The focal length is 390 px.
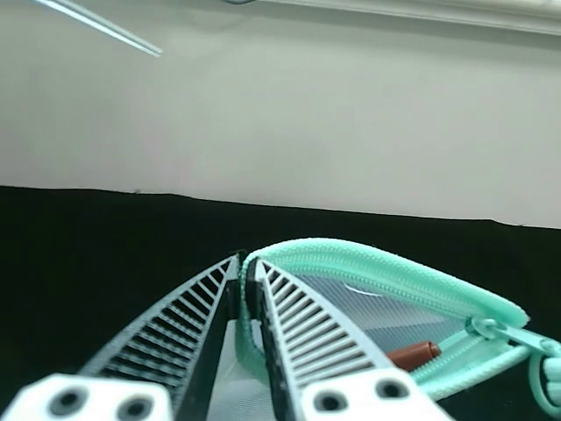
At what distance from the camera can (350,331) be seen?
96 mm

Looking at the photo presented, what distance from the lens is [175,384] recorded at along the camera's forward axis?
8.6cm

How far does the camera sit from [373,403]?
7.1 cm

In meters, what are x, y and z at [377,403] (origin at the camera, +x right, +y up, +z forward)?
(0.018, -0.034, 0.071)

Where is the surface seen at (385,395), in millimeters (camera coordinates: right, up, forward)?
(21, -35, 77)

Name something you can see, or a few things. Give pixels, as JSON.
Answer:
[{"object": "pouch", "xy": [368, 303]}]

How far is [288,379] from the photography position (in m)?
0.085

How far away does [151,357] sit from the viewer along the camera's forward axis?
9.1 cm

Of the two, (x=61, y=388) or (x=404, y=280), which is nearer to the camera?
(x=61, y=388)

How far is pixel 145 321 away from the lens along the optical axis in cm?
10.1

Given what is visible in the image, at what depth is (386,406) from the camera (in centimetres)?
7.1

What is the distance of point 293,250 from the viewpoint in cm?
15.9

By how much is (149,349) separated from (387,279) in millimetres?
100

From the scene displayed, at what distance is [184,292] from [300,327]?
0.125 feet

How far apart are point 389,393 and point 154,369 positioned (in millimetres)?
51

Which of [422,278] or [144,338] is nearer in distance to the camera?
[144,338]

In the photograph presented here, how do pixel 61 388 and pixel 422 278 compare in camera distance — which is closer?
pixel 61 388

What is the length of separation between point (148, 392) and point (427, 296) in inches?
4.84
